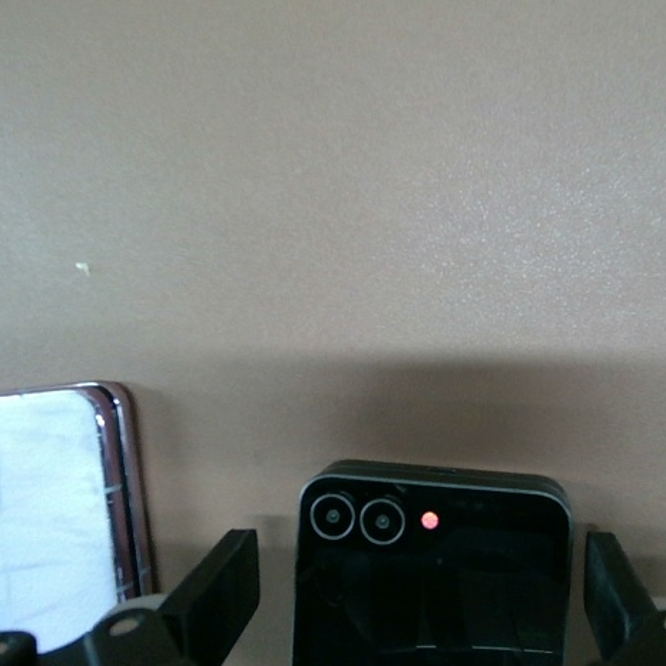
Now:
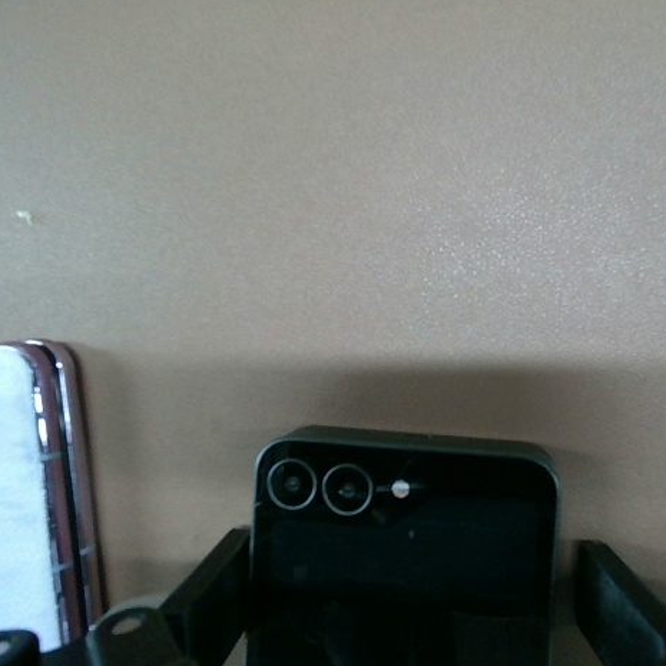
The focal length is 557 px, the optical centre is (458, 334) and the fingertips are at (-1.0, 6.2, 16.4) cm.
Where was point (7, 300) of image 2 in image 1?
[69, 345]
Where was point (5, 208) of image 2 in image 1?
[64, 261]
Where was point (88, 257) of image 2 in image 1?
[139, 303]
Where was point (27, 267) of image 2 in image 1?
[86, 314]
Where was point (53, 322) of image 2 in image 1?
[110, 365]
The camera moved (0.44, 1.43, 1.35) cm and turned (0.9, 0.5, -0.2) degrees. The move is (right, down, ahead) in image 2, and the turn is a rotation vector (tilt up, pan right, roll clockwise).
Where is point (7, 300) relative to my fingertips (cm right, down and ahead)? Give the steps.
In image 1: (69, 345)
Lens distortion: small
With the camera's turn undone = (69, 345) rotated by (-0.9, -0.5, 0.2) degrees = (62, 352)
Parallax in x = 62 - 7 = 55 px
Pixels from centre = 62 - 458 = -396 px
Depth = (focal length * move right - pixels from centre * move ahead) / parallax = (557 * 0.44 - (-396) * 1.35) / 55 = (245.08 - (-534.6)) / 55 = 779.68 / 55 = 14.2 cm
Right of the camera = (x - centre x) * depth / focal length = (7 - 458) * 14.2 / 557 = -11.5 cm
Down from the camera = (y - centre y) * depth / focal length = (300 - 334) * 14.2 / 557 = -0.9 cm
Offset = (right, down, depth) - fingertips = (-11.5, -0.9, 14.2) - (-1.0, 6.2, 16.4) = (-10.5, -7.1, -2.2) cm
Between the fingers? no
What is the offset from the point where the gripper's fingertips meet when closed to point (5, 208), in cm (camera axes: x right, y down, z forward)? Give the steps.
In image 1: (64, 261)
Lens distortion: small
With the camera's turn undone = (64, 261) rotated by (-0.9, -0.5, 0.2) degrees = (58, 268)
Parallax in y = 268 - 208 = 60 px
Pixels from centre = 268 - 334 = -66 px
Depth = (focal length * move down - pixels from centre * move ahead) / parallax = (557 * 1.43 - (-66) * 1.35) / 60 = (796.51 - (-89.1)) / 60 = 885.61 / 60 = 14.8 cm
Right of the camera ~ -12.2 cm
Down from the camera ~ -3.4 cm
Offset = (right, down, depth) - fingertips = (-12.2, -3.4, 14.8) - (-1.0, 6.2, 16.4) = (-11.2, -9.6, -1.6) cm
Between the fingers? no
